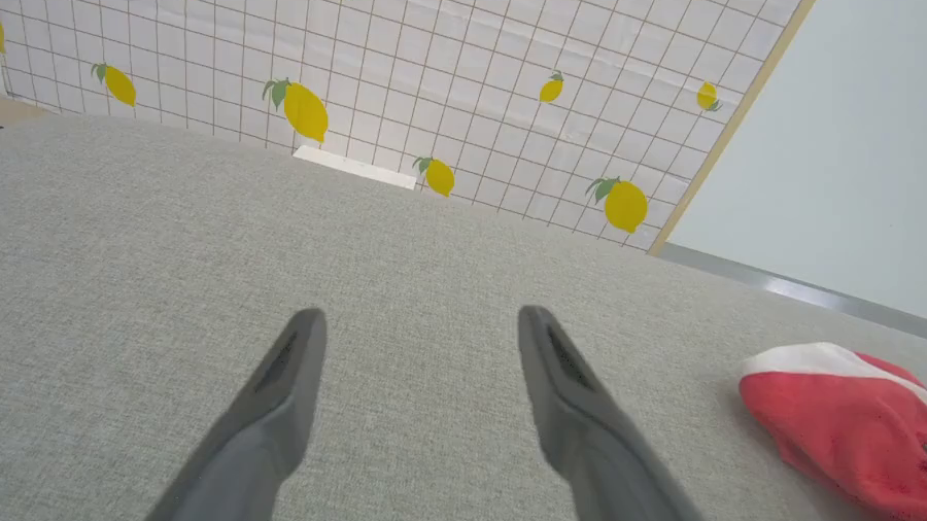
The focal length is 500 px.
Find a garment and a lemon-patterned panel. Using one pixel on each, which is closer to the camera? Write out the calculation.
Garment: at (856, 419), depth ≈ 21.8 cm
Lemon-patterned panel: at (363, 37), depth ≈ 77.9 cm
Depths: 21.8 < 77.9
Closer: garment
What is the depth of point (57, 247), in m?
0.252
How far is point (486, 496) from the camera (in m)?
0.191
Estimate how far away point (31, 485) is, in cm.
16.0
